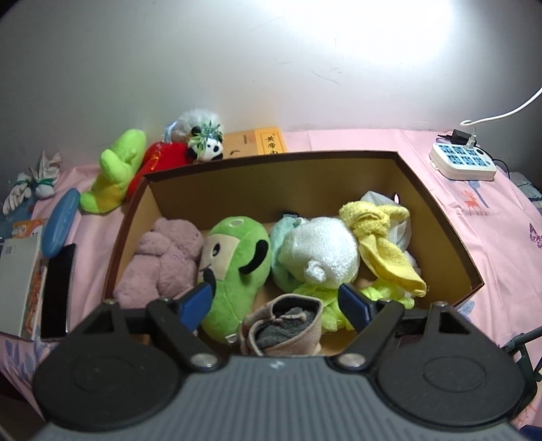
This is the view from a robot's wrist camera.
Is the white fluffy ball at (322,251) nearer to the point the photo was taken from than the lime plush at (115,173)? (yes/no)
yes

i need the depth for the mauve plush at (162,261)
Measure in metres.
roughly 0.230 metres

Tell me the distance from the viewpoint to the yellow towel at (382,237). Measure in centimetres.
roughly 24.7 centimetres

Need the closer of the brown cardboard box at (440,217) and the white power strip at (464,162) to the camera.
the brown cardboard box

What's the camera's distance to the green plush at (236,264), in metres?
roughly 0.234 metres

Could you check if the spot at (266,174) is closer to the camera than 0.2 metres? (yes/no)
no

